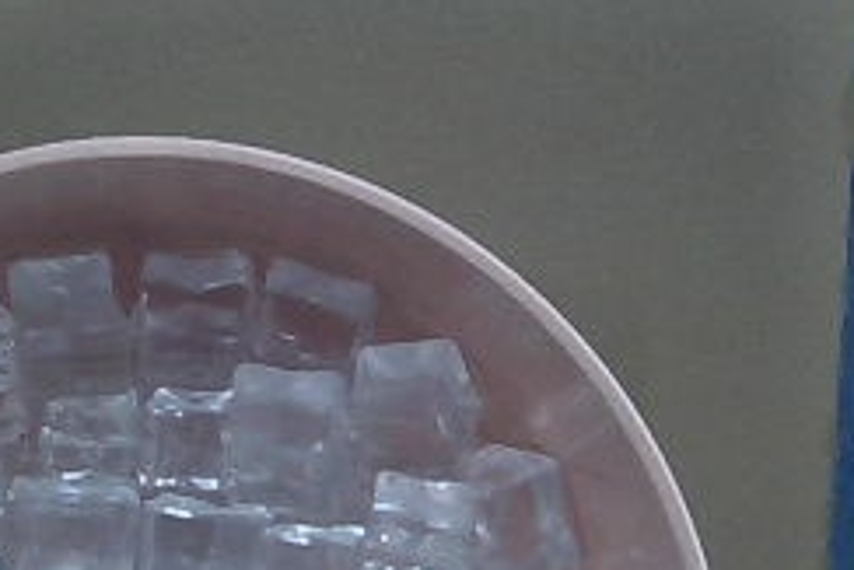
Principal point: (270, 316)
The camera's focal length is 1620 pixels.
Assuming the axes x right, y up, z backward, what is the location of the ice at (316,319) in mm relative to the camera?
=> (10, -1, -333)
